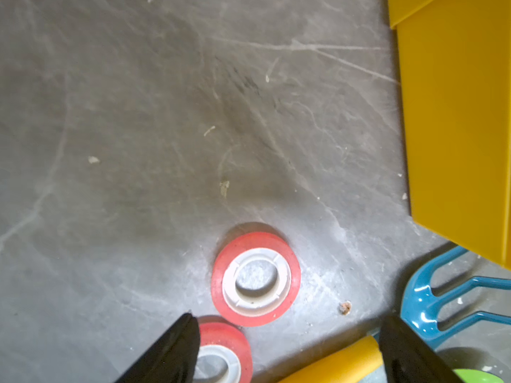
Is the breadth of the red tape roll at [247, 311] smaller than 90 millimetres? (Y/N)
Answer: Y.
